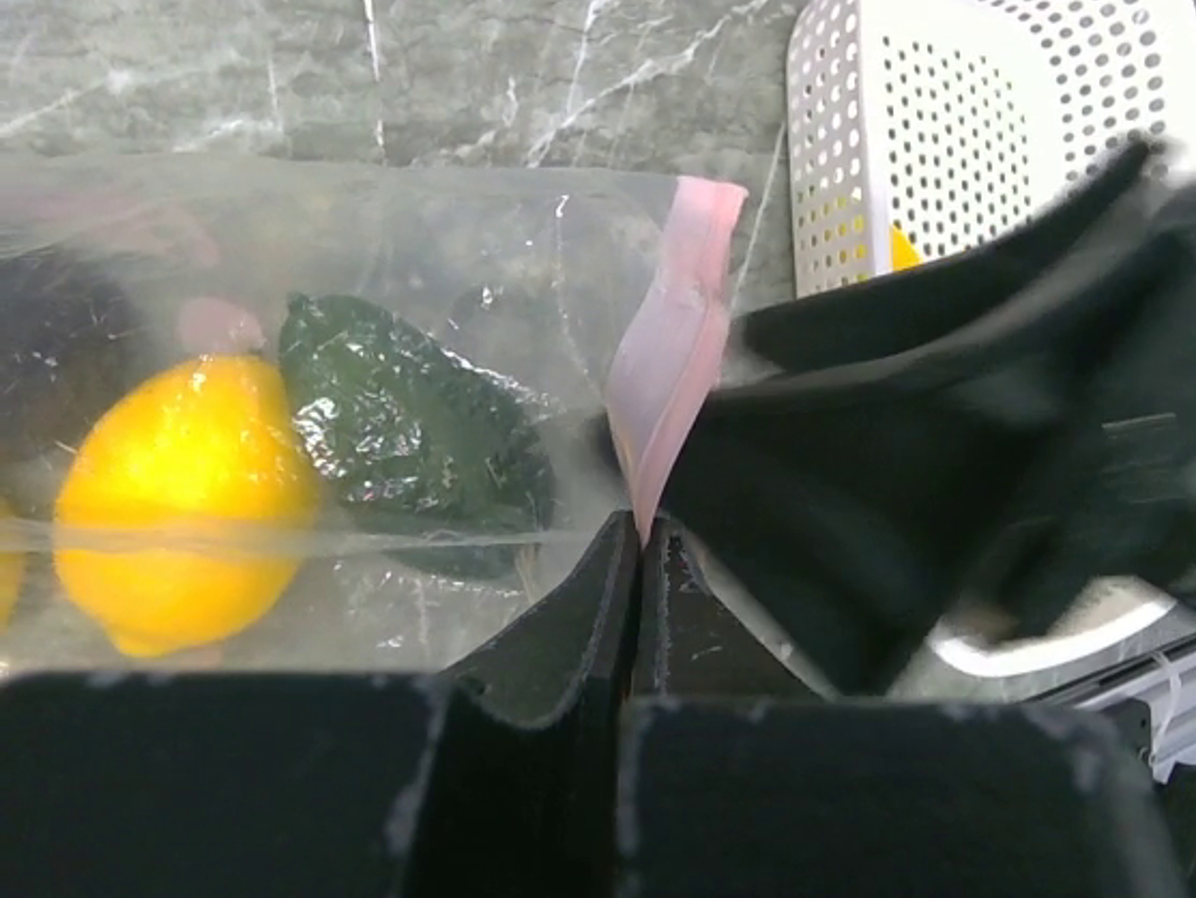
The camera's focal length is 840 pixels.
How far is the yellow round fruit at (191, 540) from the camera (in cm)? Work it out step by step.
Actual size ≈ 7.9 cm
Edges: (138, 388), (225, 637)
Size in pixels = √((225 - 138)² + (637 - 388)²) = 264 px
Distance from the camera = focal length · actual size / size in pixels = 840 · 7.9 / 264 = 25.1 cm
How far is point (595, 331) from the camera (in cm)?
36.2
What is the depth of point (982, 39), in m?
0.467
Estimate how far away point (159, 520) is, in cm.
23.3
